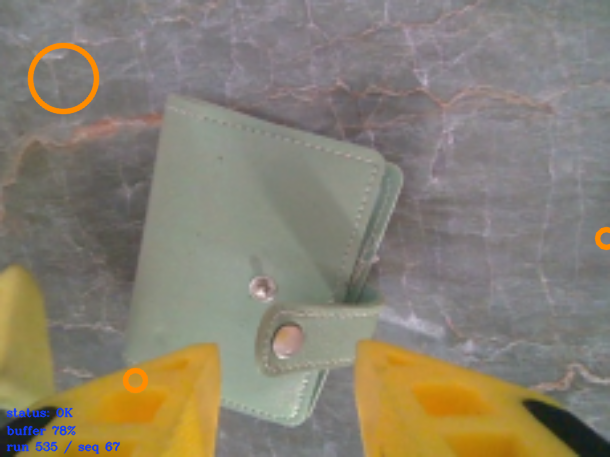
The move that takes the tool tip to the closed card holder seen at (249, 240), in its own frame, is 12 millimetres to the left, 6 millimetres up and 43 millimetres forward.
